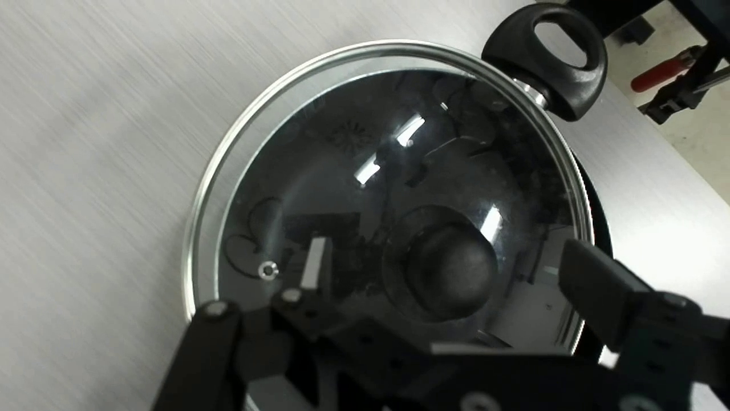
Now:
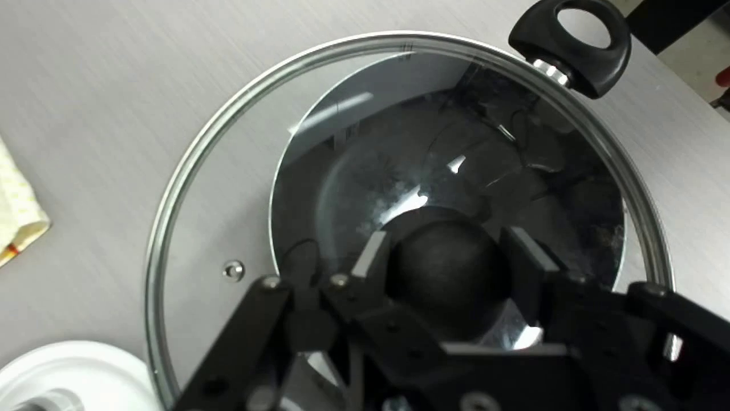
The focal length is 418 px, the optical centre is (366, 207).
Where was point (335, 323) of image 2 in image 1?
on the gripper
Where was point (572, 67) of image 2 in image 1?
[550, 87]
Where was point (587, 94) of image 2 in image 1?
[563, 116]
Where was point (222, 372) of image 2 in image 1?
on the gripper
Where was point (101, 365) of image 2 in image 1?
out of view
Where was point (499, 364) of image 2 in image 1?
on the gripper
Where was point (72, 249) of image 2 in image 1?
out of view
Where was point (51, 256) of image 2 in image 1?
out of view
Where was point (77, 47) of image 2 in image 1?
out of view
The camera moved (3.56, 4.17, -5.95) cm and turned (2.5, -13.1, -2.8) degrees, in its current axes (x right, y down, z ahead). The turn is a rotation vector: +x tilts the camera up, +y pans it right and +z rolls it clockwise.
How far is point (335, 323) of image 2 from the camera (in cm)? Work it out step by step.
Match in image 1: it moves with the camera, so can't triangulate
Estimated depth ≈ 10.9 cm
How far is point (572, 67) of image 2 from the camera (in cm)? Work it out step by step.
Match in image 1: (550, 87)
Lens distortion: small
Without the rotation = (550, 87) rotated by (-2.5, 13.1, 2.8) degrees = (682, 104)
Disparity in x = 682 - 572 = 110 px
Pixels from centre = 682 - 366 = 316 px
Depth = (focal length · move right - pixels from centre · move ahead) / disparity = (418 · 3.56 - 316 · (-5.95)) / 110 = (1488.08 - (-1880.2)) / 110 = 3368.28 / 110 = 30.6 cm
